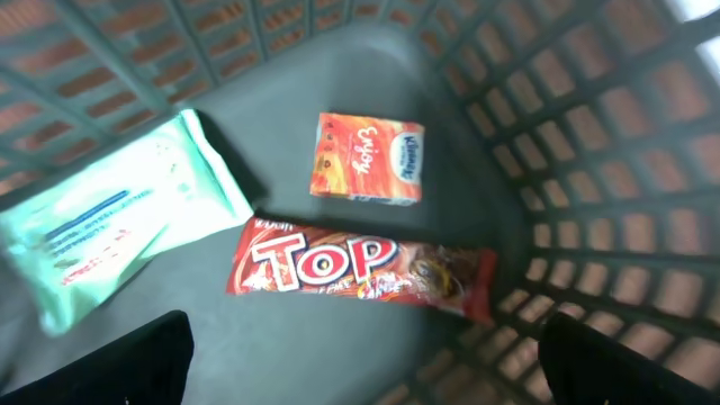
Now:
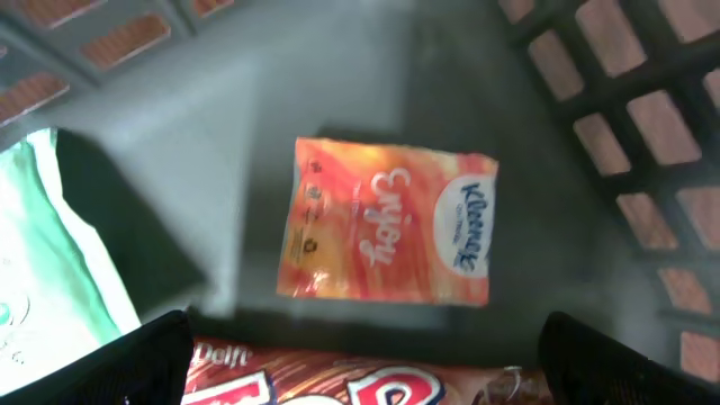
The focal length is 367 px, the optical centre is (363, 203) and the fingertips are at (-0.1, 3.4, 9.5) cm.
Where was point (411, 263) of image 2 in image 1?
[378, 174]
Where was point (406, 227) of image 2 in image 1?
[375, 155]
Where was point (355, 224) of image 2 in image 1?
[350, 152]
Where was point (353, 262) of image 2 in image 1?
[349, 172]
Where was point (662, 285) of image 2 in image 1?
[521, 199]
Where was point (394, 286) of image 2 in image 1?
[370, 186]
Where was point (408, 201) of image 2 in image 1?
[376, 142]
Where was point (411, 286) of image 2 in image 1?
[379, 187]
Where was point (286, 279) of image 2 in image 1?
[315, 182]
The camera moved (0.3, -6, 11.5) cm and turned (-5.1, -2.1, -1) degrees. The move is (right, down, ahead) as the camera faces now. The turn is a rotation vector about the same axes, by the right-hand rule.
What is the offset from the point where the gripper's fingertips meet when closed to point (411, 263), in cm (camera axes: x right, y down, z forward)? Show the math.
In image 1: (378, 174)
Lens distortion: small
Corrected for the turn = (378, 174) rotated by (5.1, 2.1, 1) degrees = (393, 141)
Shift in y = 141 - 263 = -122 px
Pixels from centre = 141 - 203 = -62 px
Depth = (focal length * move down - pixels from centre * move ahead) / shift = (367 * (-6) - (-62) * 11.5) / (-122) = (-2202 - (-713)) / (-122) = -1489 / (-122) = 12.2 cm
Right of the camera = (x - centre x) * depth / focal length = (411 - 363) * 12.2 / 367 = 1.6 cm
Down from the camera = (y - centre y) * depth / focal length = (263 - 203) * 12.2 / 367 = 2.0 cm
From the fingertips = (right, down, depth) - fingertips = (1.6, 2.0, 12.2) - (-0.1, 3.4, 9.5) = (1.7, -1.4, 2.7) cm
Between the fingers? no
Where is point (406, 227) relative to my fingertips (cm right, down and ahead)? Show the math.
In image 1: (375, 155)
Lens distortion: small
Corrected for the turn = (375, 155) rotated by (5.1, 2.1, 1) degrees = (390, 122)
Shift in y = 122 - 227 = -105 px
Pixels from centre = 122 - 203 = -81 px
Depth = (focal length * move down - pixels from centre * move ahead) / shift = (367 * (-6) - (-81) * 11.5) / (-105) = (-2202 - (-931.5)) / (-105) = -1270.5 / (-105) = 12.1 cm
Right of the camera = (x - centre x) * depth / focal length = (406 - 363) * 12.1 / 367 = 1.4 cm
Down from the camera = (y - centre y) * depth / focal length = (227 - 203) * 12.1 / 367 = 0.8 cm
From the fingertips = (right, down, depth) - fingertips = (1.4, 0.8, 12.1) - (-0.1, 3.4, 9.5) = (1.5, -2.6, 2.6) cm
Between the fingers? no
